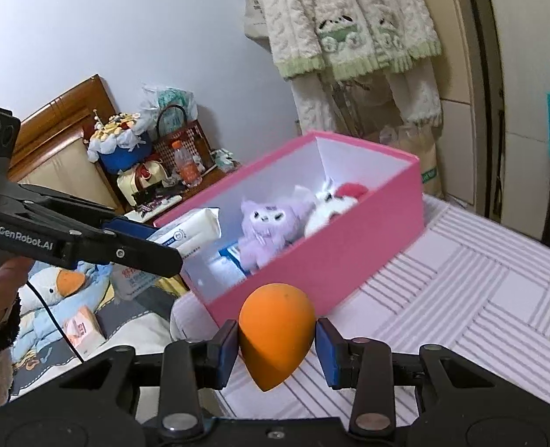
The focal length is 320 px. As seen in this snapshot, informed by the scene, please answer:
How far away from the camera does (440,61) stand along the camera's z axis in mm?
992

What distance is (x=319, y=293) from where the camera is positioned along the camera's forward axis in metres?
0.331

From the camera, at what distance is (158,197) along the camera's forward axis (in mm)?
1119

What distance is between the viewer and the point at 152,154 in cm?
119.7

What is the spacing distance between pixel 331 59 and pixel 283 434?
0.968 metres

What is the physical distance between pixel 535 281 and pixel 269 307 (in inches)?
13.17

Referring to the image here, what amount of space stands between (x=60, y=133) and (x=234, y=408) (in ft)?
4.202

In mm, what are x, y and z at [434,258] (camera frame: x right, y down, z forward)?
(194, 39, 364)

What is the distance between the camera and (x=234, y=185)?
1.523 feet

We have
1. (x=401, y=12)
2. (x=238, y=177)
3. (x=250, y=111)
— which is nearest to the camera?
(x=238, y=177)

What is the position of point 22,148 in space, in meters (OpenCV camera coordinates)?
(-1.022, -0.334, 1.018)

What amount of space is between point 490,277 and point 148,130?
118.1cm

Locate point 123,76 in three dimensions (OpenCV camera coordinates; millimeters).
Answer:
(-620, -624, 1156)

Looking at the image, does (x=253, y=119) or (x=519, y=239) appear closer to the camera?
(x=519, y=239)

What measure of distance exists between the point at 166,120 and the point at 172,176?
0.240 metres

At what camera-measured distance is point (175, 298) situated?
949mm

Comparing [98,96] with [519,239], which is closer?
[519,239]

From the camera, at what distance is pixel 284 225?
0.412m

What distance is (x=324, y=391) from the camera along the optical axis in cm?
27.5

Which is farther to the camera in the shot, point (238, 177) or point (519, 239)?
point (238, 177)

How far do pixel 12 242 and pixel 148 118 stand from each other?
1139 millimetres

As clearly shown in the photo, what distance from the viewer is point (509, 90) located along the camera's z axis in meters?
0.741

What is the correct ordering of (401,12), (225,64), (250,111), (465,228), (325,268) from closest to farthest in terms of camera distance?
1. (325,268)
2. (465,228)
3. (401,12)
4. (225,64)
5. (250,111)
